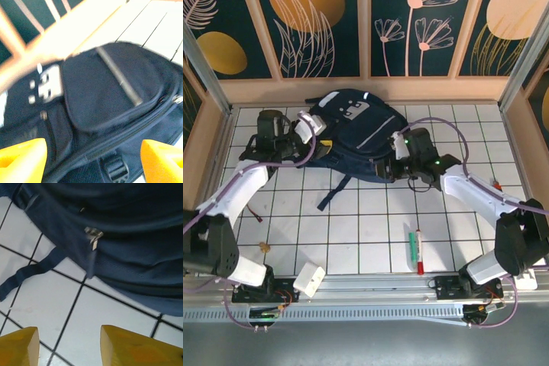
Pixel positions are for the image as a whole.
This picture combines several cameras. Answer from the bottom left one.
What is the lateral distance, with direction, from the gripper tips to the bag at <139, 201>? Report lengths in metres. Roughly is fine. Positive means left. -0.05
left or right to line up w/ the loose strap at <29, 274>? left
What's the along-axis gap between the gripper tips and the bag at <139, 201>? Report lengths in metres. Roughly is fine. 0.07
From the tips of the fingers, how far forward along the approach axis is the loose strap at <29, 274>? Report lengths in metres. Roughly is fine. 0.19
